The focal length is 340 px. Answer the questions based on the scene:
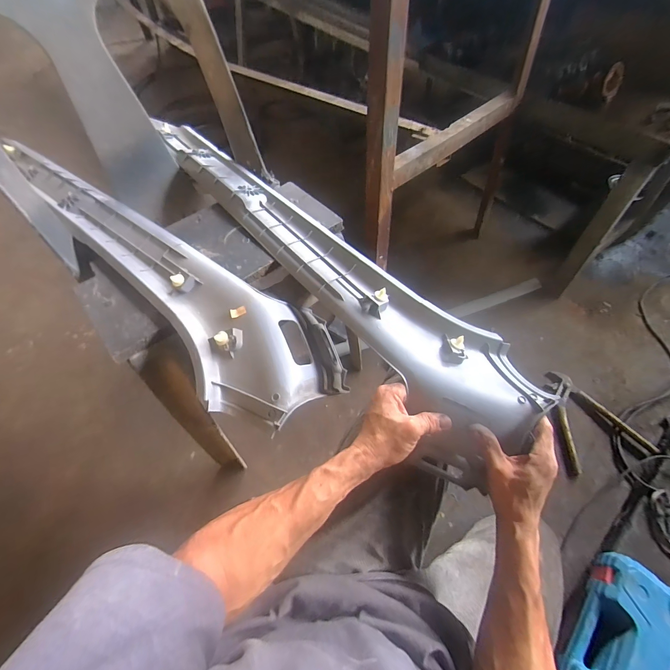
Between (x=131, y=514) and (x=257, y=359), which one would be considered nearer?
(x=257, y=359)

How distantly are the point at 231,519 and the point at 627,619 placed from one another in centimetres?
65.4

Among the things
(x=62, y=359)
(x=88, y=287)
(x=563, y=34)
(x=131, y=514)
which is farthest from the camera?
(x=563, y=34)

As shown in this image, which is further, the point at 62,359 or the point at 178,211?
the point at 62,359

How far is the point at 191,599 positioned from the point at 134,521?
1.867 ft

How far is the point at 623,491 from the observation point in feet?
2.256

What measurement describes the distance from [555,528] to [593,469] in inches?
6.13

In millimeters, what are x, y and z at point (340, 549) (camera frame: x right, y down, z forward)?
(8, 254, 414)

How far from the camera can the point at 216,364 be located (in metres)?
0.434

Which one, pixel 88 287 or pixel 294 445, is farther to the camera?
pixel 294 445

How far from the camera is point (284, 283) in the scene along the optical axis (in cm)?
51.9

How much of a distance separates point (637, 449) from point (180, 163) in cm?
111.6

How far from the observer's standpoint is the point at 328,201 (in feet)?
4.908

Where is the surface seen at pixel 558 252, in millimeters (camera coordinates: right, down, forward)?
(641, -239, 931)

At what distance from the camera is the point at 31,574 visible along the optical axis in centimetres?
65.0

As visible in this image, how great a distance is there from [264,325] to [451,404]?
25.7cm

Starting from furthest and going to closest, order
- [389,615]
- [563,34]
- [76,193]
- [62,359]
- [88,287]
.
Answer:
1. [563,34]
2. [62,359]
3. [76,193]
4. [88,287]
5. [389,615]

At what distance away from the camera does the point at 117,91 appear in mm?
518

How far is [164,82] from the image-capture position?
1793mm

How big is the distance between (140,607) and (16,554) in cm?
69.2

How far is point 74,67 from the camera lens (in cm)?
48.0

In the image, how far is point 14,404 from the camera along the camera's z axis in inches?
33.09

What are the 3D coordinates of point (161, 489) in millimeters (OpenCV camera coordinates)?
(-364, 324, 739)
